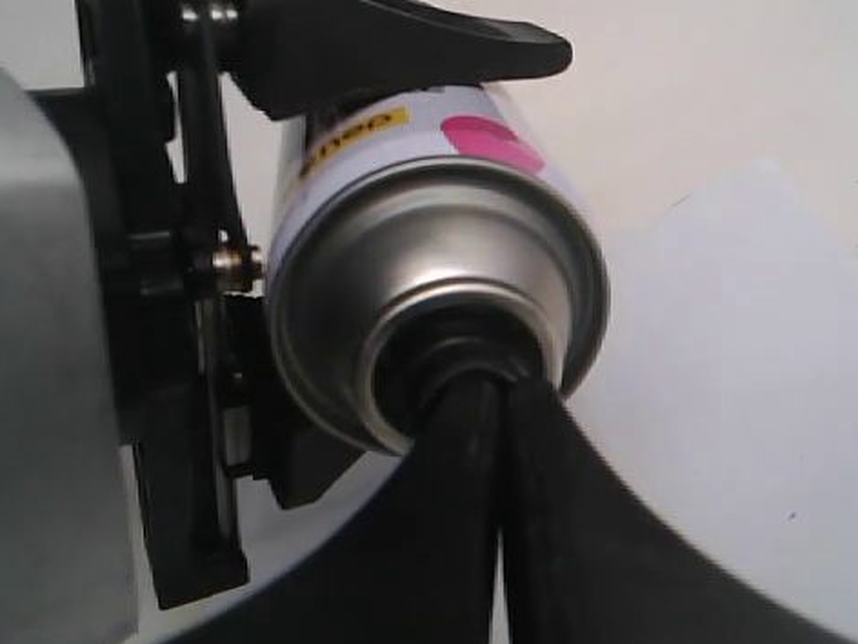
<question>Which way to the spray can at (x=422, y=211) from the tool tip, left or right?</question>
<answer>left</answer>
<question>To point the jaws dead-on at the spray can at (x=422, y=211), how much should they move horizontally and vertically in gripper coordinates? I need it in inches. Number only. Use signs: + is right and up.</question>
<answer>[-0.4, 1.1]</answer>
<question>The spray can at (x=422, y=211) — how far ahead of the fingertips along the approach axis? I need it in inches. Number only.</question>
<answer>1.3</answer>
